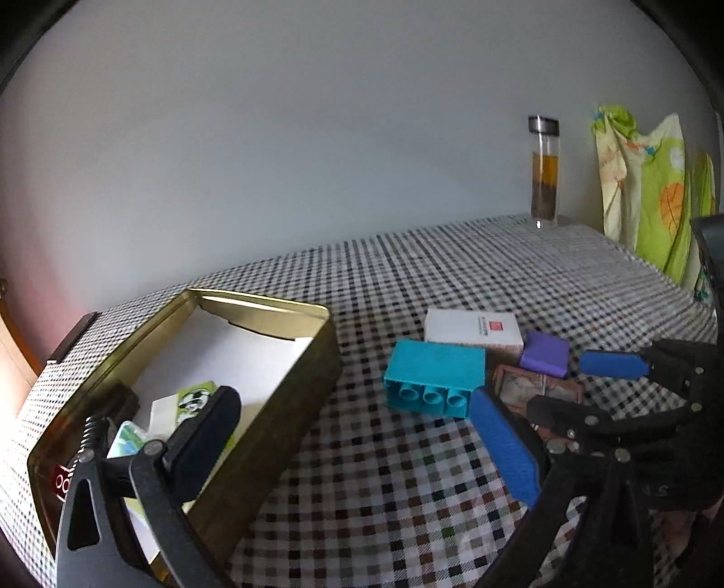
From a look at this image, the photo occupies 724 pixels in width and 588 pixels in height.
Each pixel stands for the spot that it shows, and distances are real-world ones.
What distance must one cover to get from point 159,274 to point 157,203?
0.441 feet

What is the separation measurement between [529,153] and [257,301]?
1.755 ft

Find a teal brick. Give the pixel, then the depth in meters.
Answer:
(434,376), 0.154 meters

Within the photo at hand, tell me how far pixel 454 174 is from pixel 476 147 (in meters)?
0.07

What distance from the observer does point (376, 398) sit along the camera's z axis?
0.18 metres

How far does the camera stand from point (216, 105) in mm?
290

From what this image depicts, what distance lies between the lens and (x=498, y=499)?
0.11 meters

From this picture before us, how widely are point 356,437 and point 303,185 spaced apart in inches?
14.18

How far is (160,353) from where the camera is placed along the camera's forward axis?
0.761 ft

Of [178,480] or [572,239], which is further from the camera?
[572,239]

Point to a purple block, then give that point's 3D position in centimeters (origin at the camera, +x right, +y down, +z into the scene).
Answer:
(545, 353), at (13.8, 3.3, 16.3)

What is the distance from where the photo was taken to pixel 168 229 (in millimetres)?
380

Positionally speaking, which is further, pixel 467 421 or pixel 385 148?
pixel 385 148

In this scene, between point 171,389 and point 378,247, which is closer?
point 171,389

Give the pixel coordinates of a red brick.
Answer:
(60, 482)

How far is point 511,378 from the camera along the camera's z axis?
155 mm

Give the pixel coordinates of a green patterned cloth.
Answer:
[651,195]

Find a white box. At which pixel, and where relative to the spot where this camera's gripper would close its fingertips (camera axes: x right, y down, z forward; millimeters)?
(472,327), offset (87, -21, 60)

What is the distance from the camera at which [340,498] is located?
4.96 inches

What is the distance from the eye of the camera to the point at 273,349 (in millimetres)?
230

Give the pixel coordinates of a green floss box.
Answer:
(129, 441)

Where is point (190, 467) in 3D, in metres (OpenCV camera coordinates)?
(-0.050, 0.048, 0.062)

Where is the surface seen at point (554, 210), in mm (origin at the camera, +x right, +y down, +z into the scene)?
(370, -180, 387)
